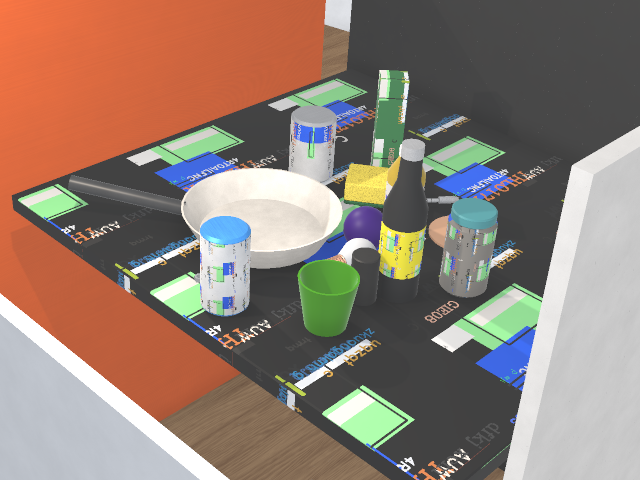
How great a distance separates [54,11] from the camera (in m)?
1.61

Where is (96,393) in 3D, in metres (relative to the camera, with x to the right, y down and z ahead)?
(-0.226, 0.156, 1.022)

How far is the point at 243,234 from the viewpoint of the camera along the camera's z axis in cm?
129.2

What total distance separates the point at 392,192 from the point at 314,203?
266mm

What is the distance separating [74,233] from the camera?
1.49 metres

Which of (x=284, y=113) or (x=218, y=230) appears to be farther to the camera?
(x=284, y=113)

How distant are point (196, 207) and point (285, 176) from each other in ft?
0.51

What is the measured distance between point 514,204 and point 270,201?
15.64 inches

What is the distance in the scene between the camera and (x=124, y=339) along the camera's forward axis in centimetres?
205.4

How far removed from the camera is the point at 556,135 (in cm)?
177.6

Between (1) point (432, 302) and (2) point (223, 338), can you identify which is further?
(1) point (432, 302)

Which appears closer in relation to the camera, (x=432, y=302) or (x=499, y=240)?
(x=432, y=302)

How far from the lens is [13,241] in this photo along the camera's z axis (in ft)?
5.71

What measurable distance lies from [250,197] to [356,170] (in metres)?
0.18

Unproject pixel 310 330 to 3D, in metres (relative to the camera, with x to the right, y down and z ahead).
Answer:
(-0.012, 0.119, 1.325)

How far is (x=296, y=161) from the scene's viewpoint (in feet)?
5.39

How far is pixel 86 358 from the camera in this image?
2.00 m
